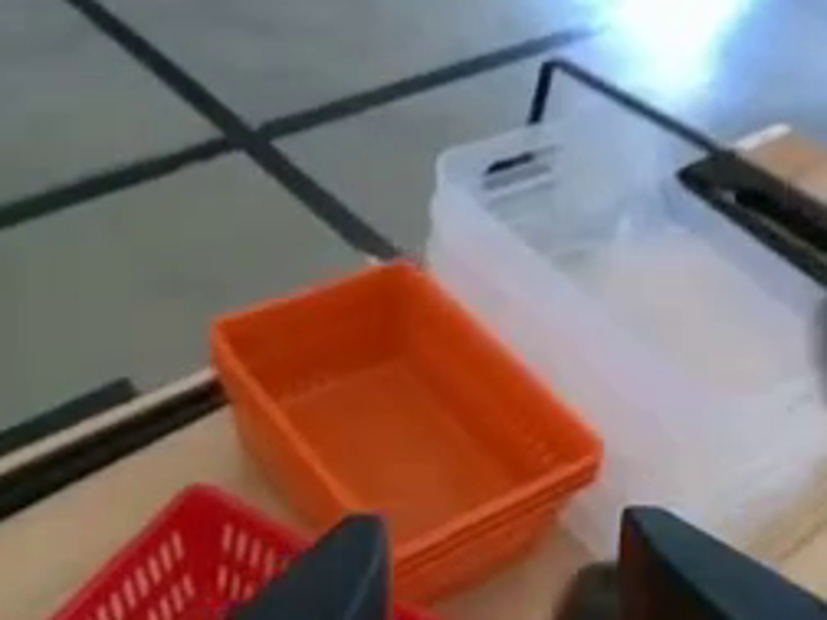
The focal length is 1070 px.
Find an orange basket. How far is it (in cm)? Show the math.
Position in the image: (405, 428)
Endpoints: (274, 303), (522, 552)
Span in pixels = √((522 - 274)² + (552 - 303)²) = 351 px
Actual span ≈ 16.2 cm
Depth = focal length · actual span / span in pixels = 1070 · 16.2 / 351 = 49.4 cm
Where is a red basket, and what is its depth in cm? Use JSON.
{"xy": [208, 549], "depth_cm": 45.3}
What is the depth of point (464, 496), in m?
0.500
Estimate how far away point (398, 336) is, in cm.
53.9
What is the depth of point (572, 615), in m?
0.276
